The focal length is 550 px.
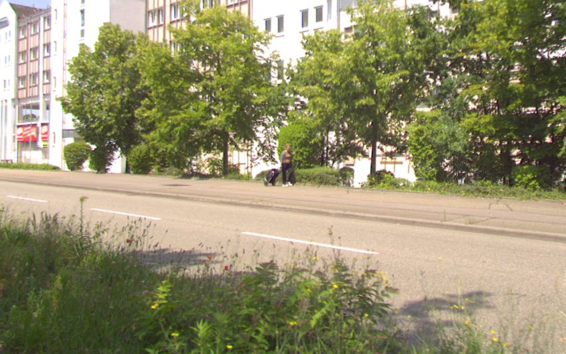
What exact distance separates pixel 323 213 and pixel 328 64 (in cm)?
810

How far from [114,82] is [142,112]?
10.9 feet

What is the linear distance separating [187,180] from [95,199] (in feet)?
27.4

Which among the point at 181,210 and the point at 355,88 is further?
the point at 355,88

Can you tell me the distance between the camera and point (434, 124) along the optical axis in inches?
683

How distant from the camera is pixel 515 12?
14.9 m

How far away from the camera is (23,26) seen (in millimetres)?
65989

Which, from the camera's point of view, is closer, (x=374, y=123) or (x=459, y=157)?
(x=459, y=157)

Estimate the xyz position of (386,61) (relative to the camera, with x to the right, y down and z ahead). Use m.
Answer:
(4.07, -4.39, 21.01)

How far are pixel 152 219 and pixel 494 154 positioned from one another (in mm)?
10318

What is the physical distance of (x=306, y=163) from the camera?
22113mm

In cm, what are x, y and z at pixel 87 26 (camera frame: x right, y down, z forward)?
(-1650, -1249, 4724)

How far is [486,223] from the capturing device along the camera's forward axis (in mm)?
11196

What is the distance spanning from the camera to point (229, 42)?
25515 millimetres

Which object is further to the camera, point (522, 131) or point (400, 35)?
point (400, 35)

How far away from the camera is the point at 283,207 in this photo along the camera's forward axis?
14.7 metres

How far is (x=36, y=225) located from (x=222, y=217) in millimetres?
3922

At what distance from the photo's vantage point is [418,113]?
17668mm

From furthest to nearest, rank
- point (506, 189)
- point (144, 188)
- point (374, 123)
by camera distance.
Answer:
point (144, 188) → point (374, 123) → point (506, 189)

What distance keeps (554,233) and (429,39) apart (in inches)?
382

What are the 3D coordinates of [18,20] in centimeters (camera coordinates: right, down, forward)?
(-3177, -1838, 6773)

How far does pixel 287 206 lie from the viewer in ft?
49.3

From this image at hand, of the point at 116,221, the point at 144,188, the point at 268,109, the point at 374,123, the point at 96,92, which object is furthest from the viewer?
the point at 96,92
